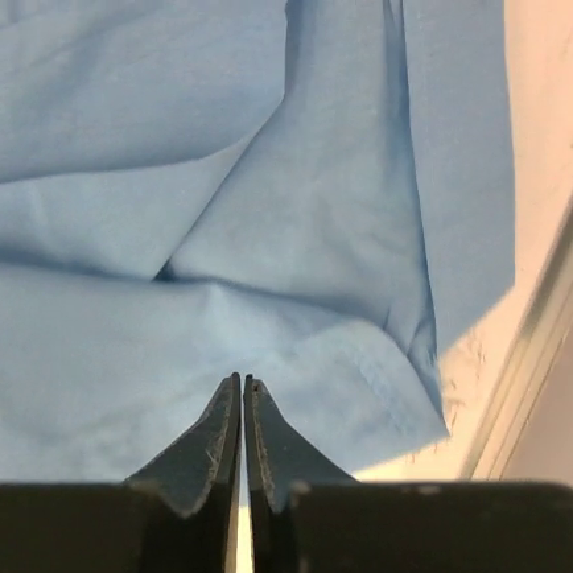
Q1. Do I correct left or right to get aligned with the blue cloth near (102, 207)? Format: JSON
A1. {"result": "left"}

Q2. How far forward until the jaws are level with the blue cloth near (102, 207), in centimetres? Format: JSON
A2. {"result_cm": 7.8}

